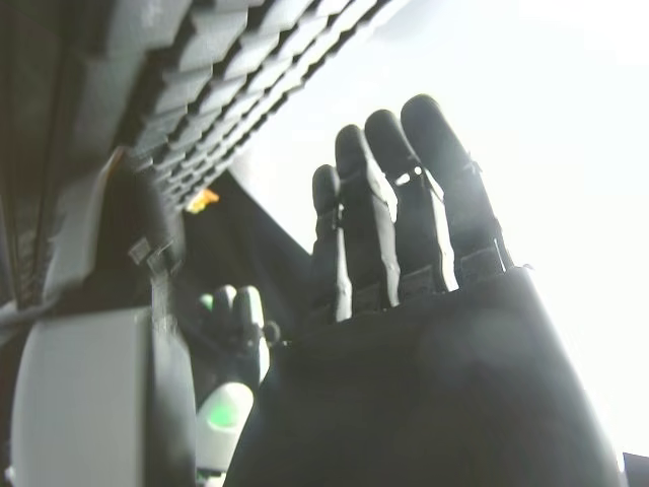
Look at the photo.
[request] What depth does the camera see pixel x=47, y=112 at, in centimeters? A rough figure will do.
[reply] Approx. 7 cm
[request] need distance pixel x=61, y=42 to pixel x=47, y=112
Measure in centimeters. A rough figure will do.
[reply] Approx. 2 cm
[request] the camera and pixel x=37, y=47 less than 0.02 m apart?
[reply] No
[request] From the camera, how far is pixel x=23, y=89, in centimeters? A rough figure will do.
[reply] Approx. 6 cm
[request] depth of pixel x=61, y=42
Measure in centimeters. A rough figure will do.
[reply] Approx. 5 cm
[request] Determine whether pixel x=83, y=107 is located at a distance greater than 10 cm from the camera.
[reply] No
